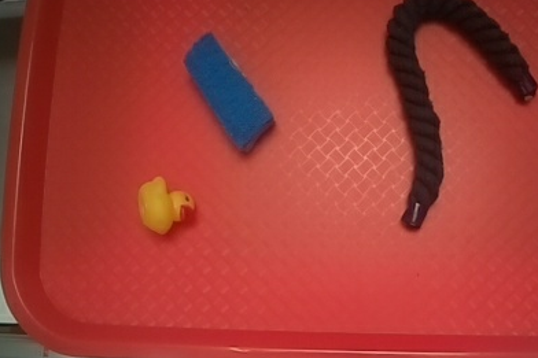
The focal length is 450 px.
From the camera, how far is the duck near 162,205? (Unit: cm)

26.2 centimeters

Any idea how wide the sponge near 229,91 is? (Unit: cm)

2.7 centimeters

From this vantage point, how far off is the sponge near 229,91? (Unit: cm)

26.9 centimeters

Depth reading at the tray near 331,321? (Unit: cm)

28.2 centimeters

